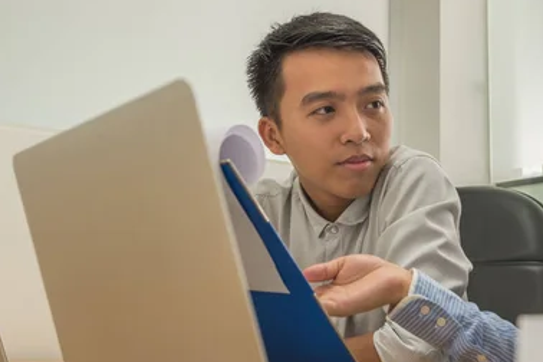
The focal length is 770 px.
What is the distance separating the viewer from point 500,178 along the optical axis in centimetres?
195

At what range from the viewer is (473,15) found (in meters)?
1.99

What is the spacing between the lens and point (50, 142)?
0.53 m

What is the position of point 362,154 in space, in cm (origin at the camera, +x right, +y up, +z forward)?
(15, 4, 125)

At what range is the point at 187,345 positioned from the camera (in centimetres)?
43

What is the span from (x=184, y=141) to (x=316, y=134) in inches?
34.8

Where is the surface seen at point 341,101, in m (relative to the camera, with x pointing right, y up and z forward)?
(0.12, 0.13, 1.26)

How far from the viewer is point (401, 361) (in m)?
0.90

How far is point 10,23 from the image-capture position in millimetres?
1664

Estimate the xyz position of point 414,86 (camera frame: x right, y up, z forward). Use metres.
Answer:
(0.38, 0.25, 1.99)

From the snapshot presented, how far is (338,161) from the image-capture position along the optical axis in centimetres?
126

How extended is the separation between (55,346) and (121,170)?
3.85 feet

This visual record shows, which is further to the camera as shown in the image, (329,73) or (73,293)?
(329,73)

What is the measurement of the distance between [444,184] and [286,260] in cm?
73

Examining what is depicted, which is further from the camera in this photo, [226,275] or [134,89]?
[134,89]

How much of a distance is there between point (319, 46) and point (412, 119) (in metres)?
0.74

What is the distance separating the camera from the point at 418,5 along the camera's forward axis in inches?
78.9

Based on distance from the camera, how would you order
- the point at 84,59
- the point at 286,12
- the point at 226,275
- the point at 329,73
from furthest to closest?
the point at 286,12 > the point at 84,59 > the point at 329,73 > the point at 226,275

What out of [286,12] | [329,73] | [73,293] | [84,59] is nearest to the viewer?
[73,293]

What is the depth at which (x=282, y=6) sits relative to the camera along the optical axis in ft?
6.83

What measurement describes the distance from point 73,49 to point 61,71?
0.21 ft

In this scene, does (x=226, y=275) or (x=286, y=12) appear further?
(x=286, y=12)

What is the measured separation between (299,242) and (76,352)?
2.61 ft
